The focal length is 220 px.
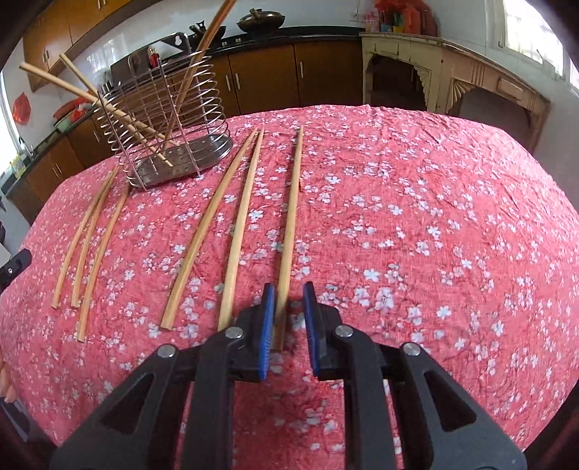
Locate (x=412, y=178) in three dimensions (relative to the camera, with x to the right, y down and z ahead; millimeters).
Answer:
(123, -57, 192)

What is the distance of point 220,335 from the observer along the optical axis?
75mm

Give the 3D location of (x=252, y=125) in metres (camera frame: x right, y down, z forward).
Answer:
(-0.053, -0.162, 0.296)

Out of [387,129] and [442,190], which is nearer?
[442,190]

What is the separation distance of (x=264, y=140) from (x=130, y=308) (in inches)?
9.26

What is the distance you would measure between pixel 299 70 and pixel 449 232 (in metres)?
1.307

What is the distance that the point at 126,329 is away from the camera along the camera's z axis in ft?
0.391

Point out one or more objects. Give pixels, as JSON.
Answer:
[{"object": "pale carved side table", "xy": [445, 68]}]

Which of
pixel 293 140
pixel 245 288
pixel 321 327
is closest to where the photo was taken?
pixel 321 327

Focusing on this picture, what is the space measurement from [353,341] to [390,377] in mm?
22

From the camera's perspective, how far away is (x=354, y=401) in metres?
0.047

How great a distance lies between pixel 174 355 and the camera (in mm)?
63

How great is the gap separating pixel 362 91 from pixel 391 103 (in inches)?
17.11

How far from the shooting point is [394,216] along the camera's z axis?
0.161 meters

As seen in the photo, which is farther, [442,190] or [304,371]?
[442,190]

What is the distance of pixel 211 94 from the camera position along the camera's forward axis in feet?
3.561

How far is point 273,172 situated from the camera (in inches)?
8.36

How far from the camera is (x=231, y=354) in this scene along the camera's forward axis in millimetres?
68
